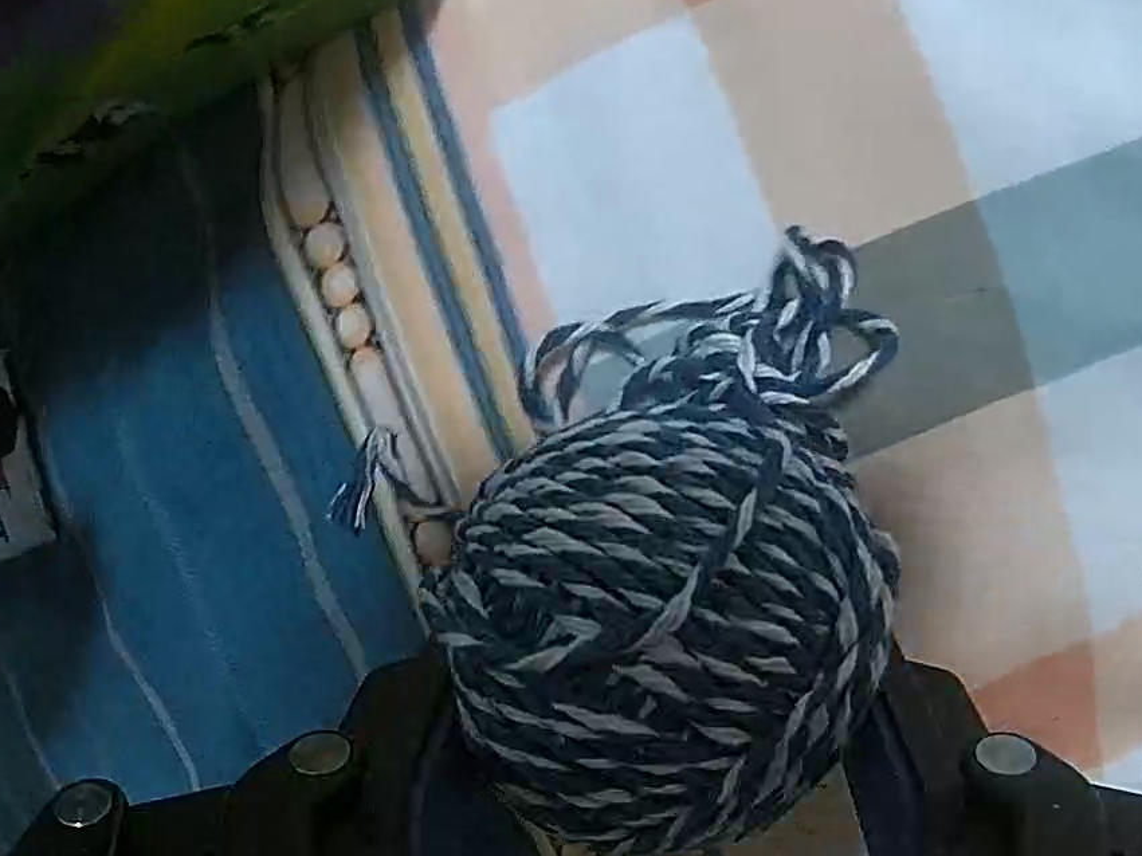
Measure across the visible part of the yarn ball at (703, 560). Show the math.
Actual size: about 5.1 cm
Endpoints: (445, 667), (860, 497)
Apparent size = sqrt((860 - 445)^2 + (667 - 497)^2) = 448 px
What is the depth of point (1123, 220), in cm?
11.5
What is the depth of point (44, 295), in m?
0.14
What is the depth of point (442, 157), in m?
0.13
